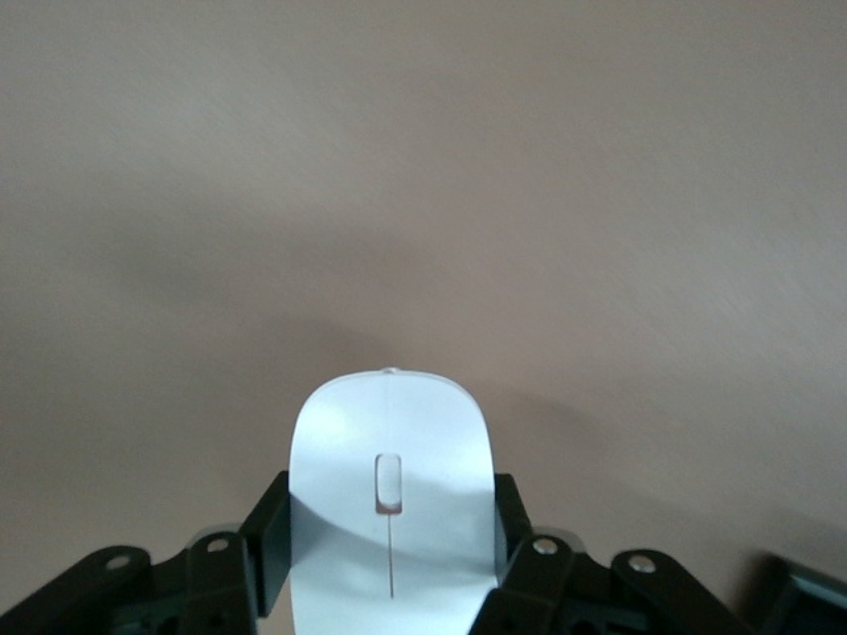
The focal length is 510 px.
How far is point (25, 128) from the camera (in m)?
0.23
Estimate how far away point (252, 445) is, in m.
0.23
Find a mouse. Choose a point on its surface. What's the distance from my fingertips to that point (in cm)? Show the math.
Where the fingertips would meet: pixel (395, 517), depth ≈ 16.4 cm
Mouse: pixel (392, 463), depth ≈ 13.5 cm
Forward = object depth - fingertip depth = 13.5 - 16.4 = -2.9 cm
Right of the fingertips ≈ 0.1 cm
Down from the fingertips ≈ -2.5 cm
Straight-line distance = sqrt(forward^2 + right^2 + down^2) = sqrt((-2.9)^2 + 0.1^2 + (-2.5)^2) = 3.8 cm
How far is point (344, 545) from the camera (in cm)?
13.5
